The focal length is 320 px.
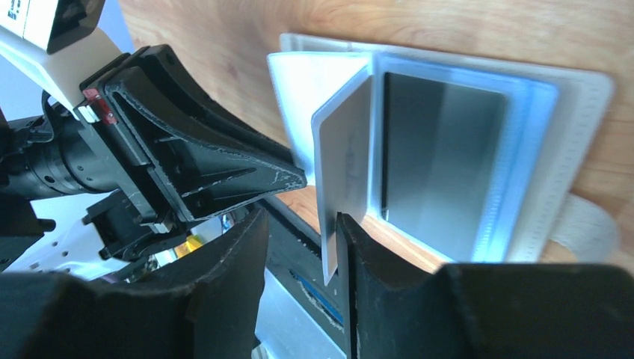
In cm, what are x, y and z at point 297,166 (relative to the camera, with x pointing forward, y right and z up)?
(21.2, -1.0, 0.7)

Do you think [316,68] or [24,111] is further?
[24,111]

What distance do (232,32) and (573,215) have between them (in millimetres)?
245

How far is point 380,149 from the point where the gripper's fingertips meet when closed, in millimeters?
54

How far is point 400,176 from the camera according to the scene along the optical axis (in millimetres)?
162

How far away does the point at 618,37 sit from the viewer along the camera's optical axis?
87 mm

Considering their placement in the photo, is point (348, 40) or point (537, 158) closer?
point (537, 158)

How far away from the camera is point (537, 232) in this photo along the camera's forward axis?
0.401 feet

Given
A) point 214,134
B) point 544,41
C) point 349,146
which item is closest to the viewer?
point 544,41

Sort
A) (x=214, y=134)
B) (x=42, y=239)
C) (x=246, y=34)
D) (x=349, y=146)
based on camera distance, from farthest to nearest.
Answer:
(x=42, y=239), (x=246, y=34), (x=214, y=134), (x=349, y=146)

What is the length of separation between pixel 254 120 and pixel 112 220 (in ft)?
0.71

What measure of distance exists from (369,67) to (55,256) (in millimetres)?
382

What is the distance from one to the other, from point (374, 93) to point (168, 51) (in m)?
0.13

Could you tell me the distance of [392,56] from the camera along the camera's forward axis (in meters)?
0.14

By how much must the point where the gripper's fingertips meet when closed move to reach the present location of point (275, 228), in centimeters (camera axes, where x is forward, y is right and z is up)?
(20.8, -3.7, -3.8)

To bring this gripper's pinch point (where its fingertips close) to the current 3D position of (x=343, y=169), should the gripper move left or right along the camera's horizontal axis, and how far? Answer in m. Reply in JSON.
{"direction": "right", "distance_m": 0.019}

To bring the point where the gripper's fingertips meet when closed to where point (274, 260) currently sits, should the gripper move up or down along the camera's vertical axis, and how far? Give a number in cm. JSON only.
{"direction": "down", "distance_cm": 8.4}

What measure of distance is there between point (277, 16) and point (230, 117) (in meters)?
0.07

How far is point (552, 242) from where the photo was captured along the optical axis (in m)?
0.12

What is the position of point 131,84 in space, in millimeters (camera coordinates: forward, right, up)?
(160, -92, 47)

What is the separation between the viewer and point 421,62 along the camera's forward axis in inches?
5.17

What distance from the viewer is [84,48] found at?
168mm

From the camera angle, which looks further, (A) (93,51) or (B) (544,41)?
(A) (93,51)

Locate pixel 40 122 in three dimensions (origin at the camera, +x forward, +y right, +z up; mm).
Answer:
(202, -174, 35)

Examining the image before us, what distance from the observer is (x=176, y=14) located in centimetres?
32.3

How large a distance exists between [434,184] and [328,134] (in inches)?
2.28

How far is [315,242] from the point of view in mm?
309
